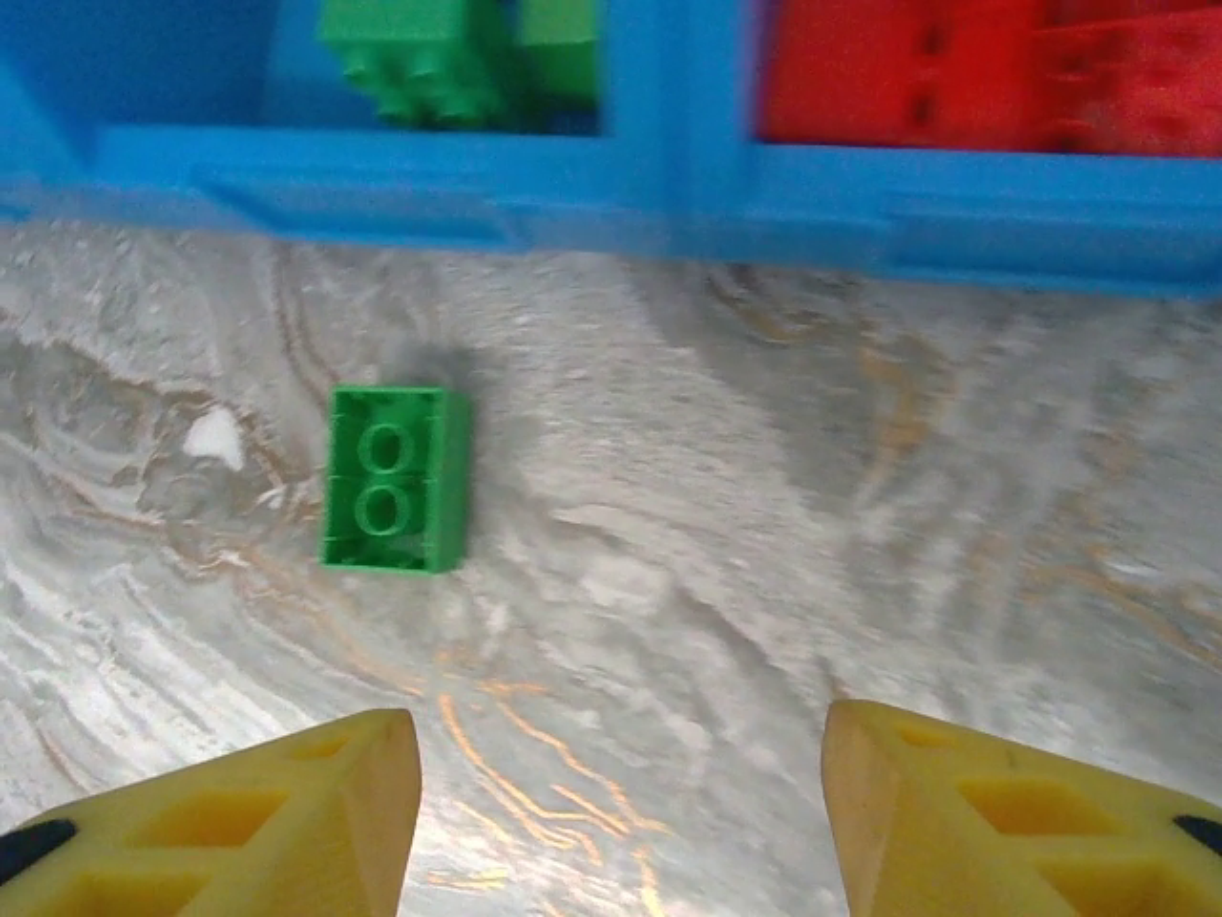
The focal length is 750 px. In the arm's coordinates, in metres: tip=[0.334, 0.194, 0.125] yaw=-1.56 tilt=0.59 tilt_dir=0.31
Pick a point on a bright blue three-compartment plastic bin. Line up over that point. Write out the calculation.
Bright blue three-compartment plastic bin: at (159, 113)
Going straight down, the gripper lands at: (697, 640)
Error right in the picture ≈ -0.134 m
Error up in the picture ≈ 0.141 m
Picture right, in the arm's axes = (cos(yaw), sin(yaw)) = (cos(-1.56), sin(-1.56)) = (0.011, -1.000)
Picture up, in the arm's axes = (-sin(yaw), cos(yaw)) = (1.000, 0.011)
Move = error right × picture right + error up × picture up = -0.134 × (0.011, -1.000) + 0.141 × (1.000, 0.011) = (0.140, 0.136) m
Goal = tip + move = (0.334, 0.194) + (0.140, 0.136) = (0.474, 0.330) m
Length of the move = √(0.140² + 0.136²) = 0.195 m
Lined up before moving (within 0.02 m)? 0.195 ≥ 0.02, so no
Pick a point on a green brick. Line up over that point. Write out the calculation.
Green brick: at (558, 37)
Going straight down, the gripper lands at: (697, 640)
Error right in the picture ≈ -0.024 m
Error up in the picture ≈ 0.145 m
Picture right, in the arm's axes = (cos(yaw), sin(yaw)) = (cos(-1.56), sin(-1.56)) = (0.011, -1.000)
Picture up, in the arm's axes = (-sin(yaw), cos(yaw)) = (1.000, 0.011)
Move = error right × picture right + error up × picture up = -0.024 × (0.011, -1.000) + 0.145 × (1.000, 0.011) = (0.145, 0.026) m
Goal = tip + move = (0.334, 0.194) + (0.145, 0.026) = (0.479, 0.220) m
Length of the move = √(0.145² + 0.026²) = 0.147 m
Lined up before moving (within 0.02 m)? 0.147 ≥ 0.02, so no
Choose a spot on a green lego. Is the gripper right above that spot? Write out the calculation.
Green lego: at (401, 440)
Going straight down, the gripper lands at: (697, 640)
Error right in the picture ≈ -0.075 m
Error up in the picture ≈ 0.055 m
Picture right, in the arm's axes = (cos(yaw), sin(yaw)) = (cos(-1.56), sin(-1.56)) = (0.011, -1.000)
Picture up, in the arm's axes = (-sin(yaw), cos(yaw)) = (1.000, 0.011)
Move = error right × picture right + error up × picture up = -0.075 × (0.011, -1.000) + 0.055 × (1.000, 0.011) = (0.054, 0.076) m
Goal = tip + move = (0.334, 0.194) + (0.054, 0.076) = (0.388, 0.270) m
Length of the move = √(0.054² + 0.076²) = 0.093 m
Lined up (within 0.02 m)? 0.093 ≥ 0.02, so no
